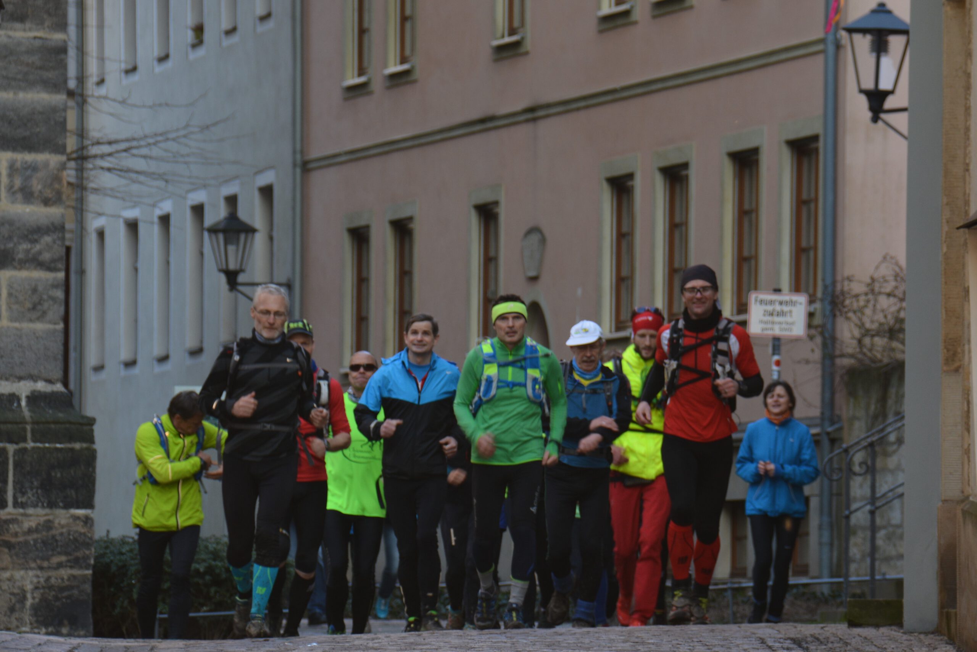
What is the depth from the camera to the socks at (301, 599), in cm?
3170.0
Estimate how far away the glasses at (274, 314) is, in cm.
2870.0
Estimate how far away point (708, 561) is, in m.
28.288
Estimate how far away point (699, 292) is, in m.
28.276
